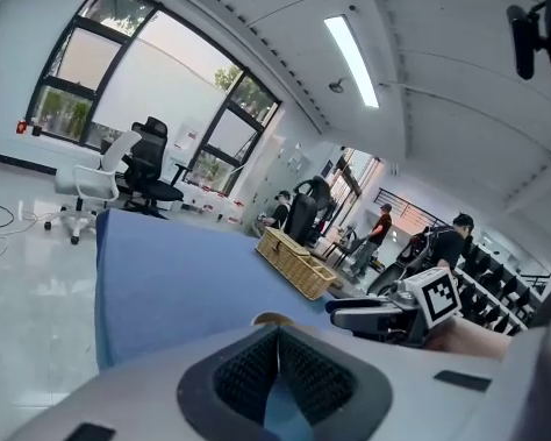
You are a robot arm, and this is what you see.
measured depth of the bowl @ x=274, y=318 = 0.29 m
measured depth of the point at x=423, y=137 = 2.13 m
the point at x=315, y=78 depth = 2.48 m
